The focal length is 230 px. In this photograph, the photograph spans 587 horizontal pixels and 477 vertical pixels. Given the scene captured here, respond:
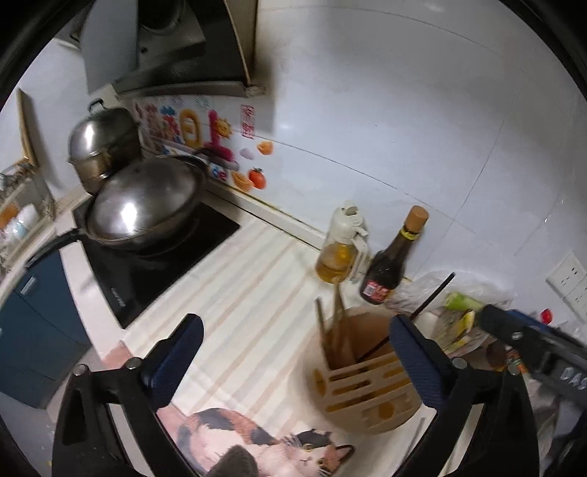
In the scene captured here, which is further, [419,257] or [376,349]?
[419,257]

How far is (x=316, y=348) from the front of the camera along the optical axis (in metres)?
0.20

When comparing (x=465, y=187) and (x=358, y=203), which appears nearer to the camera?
(x=465, y=187)

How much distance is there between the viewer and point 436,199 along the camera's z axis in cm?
31.8

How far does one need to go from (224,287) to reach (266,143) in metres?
0.33

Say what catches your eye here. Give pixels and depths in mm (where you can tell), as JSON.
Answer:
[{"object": "oil bottle", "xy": [339, 250], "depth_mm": 418}, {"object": "cat-print mat", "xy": [264, 443]}, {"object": "dark sauce bottle", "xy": [388, 267], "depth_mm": 384}, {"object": "beige slotted utensil holder", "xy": [367, 396], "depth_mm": 172}, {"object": "black chopstick", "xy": [432, 296]}, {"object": "black induction hob", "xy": [158, 264], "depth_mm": 467}]

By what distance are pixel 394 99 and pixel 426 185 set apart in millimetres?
149

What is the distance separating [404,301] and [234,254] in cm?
39.9

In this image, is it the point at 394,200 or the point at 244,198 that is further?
the point at 244,198

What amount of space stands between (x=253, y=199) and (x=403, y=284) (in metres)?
0.43

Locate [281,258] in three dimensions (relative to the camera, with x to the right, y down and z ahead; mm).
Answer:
(-32, 23, 522)

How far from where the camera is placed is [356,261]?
394 mm

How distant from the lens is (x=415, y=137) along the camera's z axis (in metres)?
0.28

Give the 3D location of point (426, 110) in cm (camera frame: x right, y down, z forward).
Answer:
(19.1, -20.1, 23.9)

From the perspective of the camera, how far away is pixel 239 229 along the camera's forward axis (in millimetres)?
573

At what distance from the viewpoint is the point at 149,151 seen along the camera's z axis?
80.9cm

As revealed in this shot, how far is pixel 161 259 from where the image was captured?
47.7cm

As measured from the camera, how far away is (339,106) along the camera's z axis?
0.31 m
